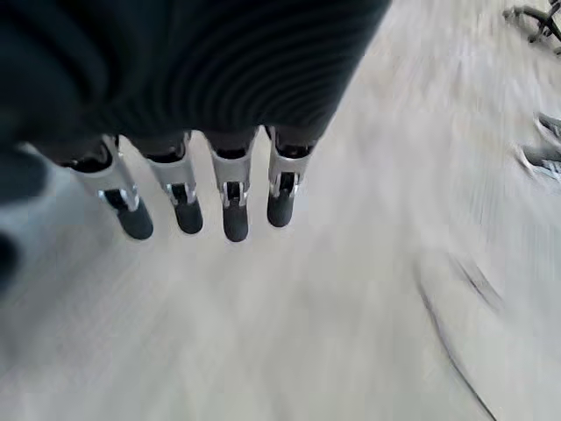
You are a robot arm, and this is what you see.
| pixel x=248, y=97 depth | 7 cm |
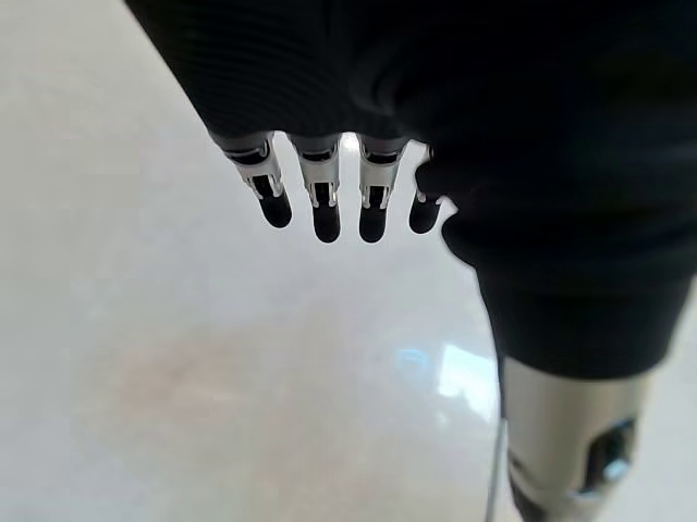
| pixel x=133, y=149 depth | 53 cm |
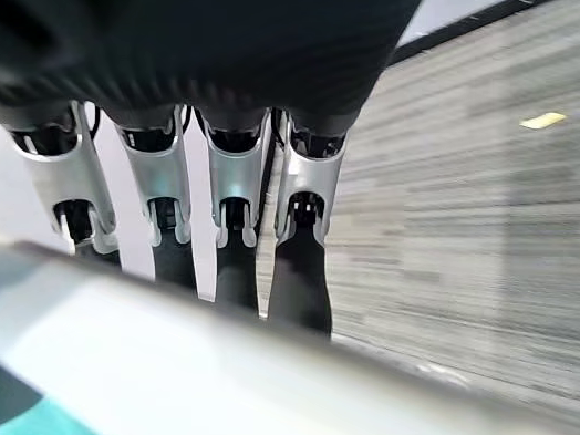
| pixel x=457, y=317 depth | 69 cm |
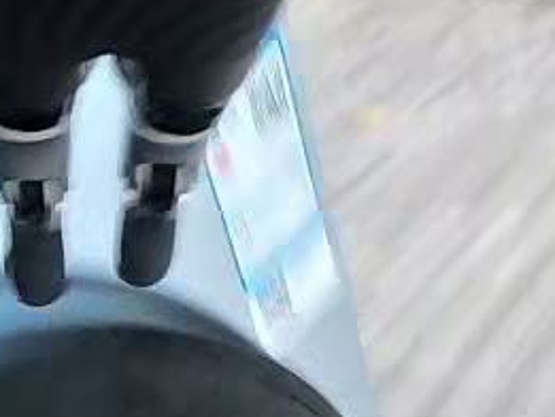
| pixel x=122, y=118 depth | 22 cm |
